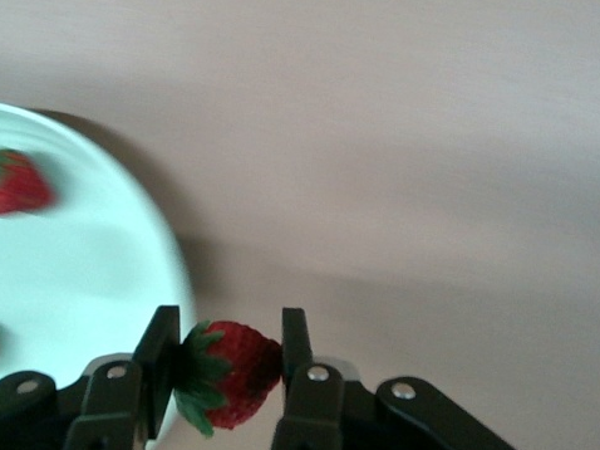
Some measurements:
Question: The pale mint-green plate near (73, 277) would fall on which page of a book spread, right or left, if the image is printed as-is? Answer in JSON.
Answer: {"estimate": "left"}

Question: If I add a logo on one half, which half keeps it off the part of the pale mint-green plate near (73, 277), right or left? Answer in JSON.
Answer: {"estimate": "right"}

